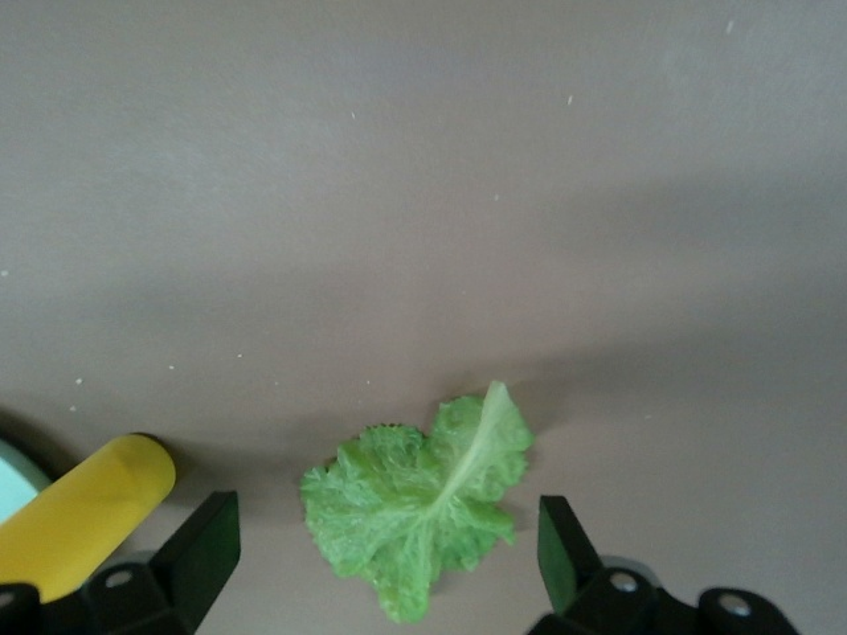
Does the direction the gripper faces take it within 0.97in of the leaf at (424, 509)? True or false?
false
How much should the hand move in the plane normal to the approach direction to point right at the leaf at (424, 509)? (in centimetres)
right by 1.0 and down by 5.8
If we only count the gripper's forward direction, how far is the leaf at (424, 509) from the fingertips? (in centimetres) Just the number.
11.1
